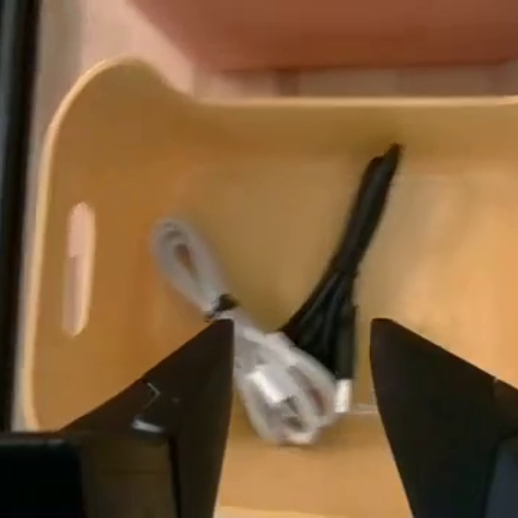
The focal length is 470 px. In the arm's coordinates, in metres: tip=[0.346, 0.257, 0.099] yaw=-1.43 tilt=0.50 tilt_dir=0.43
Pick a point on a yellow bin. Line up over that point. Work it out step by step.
Yellow bin: at (482, 173)
Where the gripper would land: (327, 336)
Offset right in the image ≈ 0.070 m
Offset up in the image ≈ 0.072 m
Image right, in the arm's axes = (cos(yaw), sin(yaw)) = (cos(-1.43), sin(-1.43)) = (0.140, -0.990)
Image up, in the arm's axes = (-sin(yaw), cos(yaw)) = (0.990, 0.140)
Move = offset right * image right + offset up * image up = 0.070 * (0.140, -0.990) + 0.072 * (0.990, 0.140) = (0.081, -0.059) m
Target = tip + move = (0.346, 0.257) + (0.081, -0.059) = (0.427, 0.198) m
Distance to move = sqrt(0.081^2 + (-0.059)^2) = 0.100 m
Already lined up (within 0.02 m)? 0.100 >= 0.02, so no
